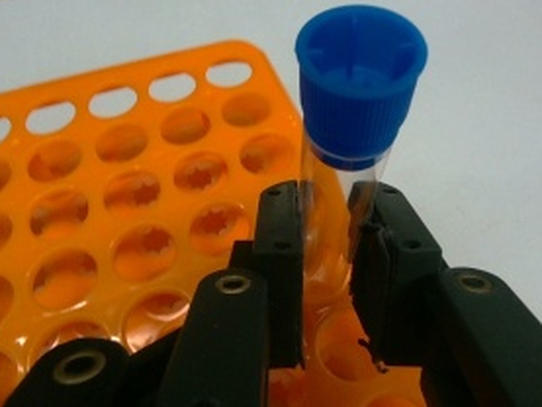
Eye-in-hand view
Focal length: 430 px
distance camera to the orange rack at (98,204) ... 14 cm.
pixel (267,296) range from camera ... 7 cm.
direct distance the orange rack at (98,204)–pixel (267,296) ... 9 cm.
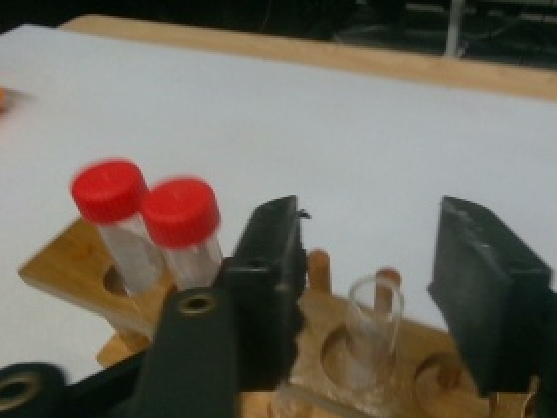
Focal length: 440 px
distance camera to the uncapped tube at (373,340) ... 13 cm.
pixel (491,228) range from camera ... 8 cm.
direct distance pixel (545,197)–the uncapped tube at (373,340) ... 22 cm.
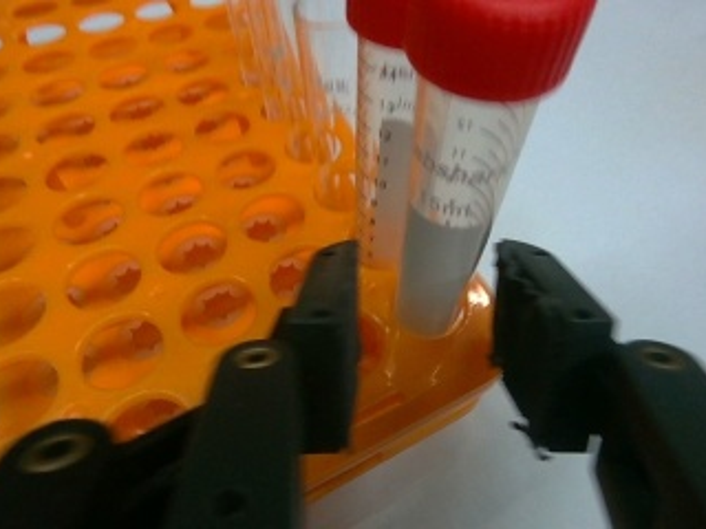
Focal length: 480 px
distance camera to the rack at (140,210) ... 14 cm.
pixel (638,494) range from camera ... 6 cm.
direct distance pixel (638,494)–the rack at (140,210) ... 13 cm.
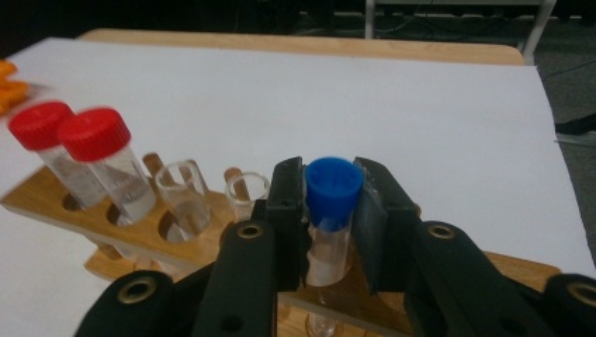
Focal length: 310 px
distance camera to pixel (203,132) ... 32 cm.
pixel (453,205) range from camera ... 22 cm.
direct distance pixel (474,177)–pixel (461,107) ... 9 cm.
